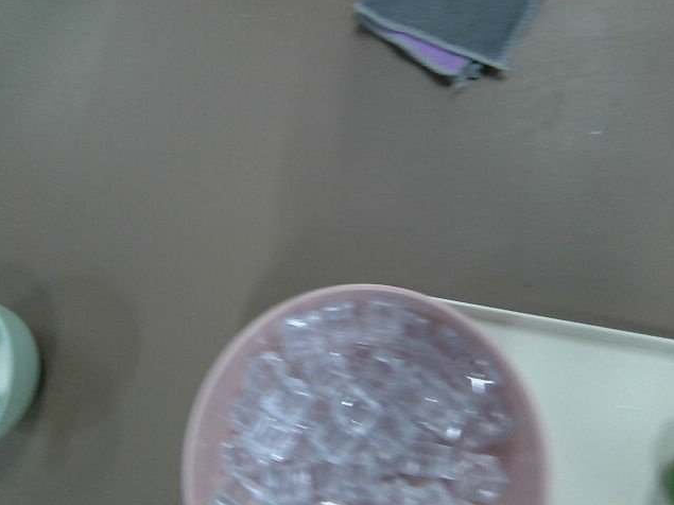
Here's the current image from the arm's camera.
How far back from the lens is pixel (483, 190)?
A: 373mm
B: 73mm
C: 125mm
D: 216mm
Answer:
A
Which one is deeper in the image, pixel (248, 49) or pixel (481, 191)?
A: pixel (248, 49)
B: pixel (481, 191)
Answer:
A
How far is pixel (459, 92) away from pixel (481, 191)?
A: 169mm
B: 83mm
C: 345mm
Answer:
B
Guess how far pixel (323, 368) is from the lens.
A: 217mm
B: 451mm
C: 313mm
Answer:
C
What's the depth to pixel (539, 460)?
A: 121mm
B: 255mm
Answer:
B
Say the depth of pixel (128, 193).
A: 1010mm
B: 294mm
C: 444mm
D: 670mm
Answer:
C
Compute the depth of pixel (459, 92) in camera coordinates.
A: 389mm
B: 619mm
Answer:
A
